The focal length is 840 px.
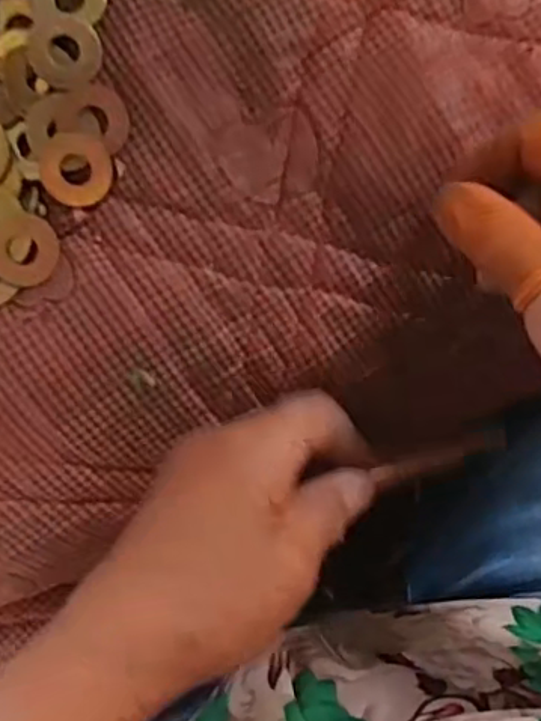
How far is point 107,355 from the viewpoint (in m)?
0.298

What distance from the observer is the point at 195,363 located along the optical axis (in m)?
0.305

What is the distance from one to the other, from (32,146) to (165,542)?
146mm

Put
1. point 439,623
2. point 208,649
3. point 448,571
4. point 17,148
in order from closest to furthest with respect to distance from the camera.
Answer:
1. point 208,649
2. point 17,148
3. point 439,623
4. point 448,571

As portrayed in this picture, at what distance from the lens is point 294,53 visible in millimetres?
303

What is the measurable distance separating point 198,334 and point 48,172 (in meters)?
0.075

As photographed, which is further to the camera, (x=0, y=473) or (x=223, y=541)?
(x=0, y=473)

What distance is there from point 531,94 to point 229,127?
0.349ft

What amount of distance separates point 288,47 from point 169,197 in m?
0.067

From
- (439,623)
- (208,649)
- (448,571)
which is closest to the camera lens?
(208,649)

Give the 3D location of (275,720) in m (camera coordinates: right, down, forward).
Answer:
(0.002, 0.141, 0.318)

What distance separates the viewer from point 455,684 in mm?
313

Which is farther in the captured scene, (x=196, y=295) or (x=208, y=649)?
(x=196, y=295)

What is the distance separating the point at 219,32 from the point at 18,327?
0.124 meters

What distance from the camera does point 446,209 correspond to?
0.255 metres

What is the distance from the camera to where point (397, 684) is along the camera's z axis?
1.032 feet

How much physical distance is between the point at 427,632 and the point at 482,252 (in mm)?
188

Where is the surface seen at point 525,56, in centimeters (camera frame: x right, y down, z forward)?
(9.0, -10.7, 30.2)

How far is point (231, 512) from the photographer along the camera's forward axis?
0.249 meters

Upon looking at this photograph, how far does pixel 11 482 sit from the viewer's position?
0.305 m

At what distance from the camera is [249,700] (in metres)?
0.331

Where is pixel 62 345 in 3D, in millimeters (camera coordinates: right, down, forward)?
(-72, -5, 297)

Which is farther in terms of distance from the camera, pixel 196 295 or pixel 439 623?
pixel 439 623
